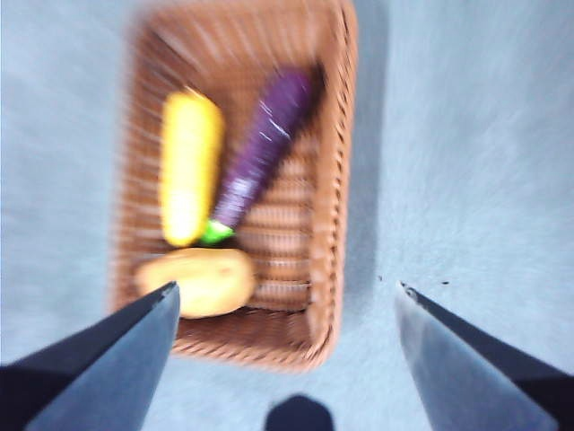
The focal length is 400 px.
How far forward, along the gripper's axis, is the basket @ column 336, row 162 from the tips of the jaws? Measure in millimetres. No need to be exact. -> Approx. 182 mm.
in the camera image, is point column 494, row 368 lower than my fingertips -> Yes.
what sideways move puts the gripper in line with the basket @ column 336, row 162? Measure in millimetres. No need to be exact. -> 33 mm right.
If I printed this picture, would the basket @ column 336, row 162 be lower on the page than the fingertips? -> No.
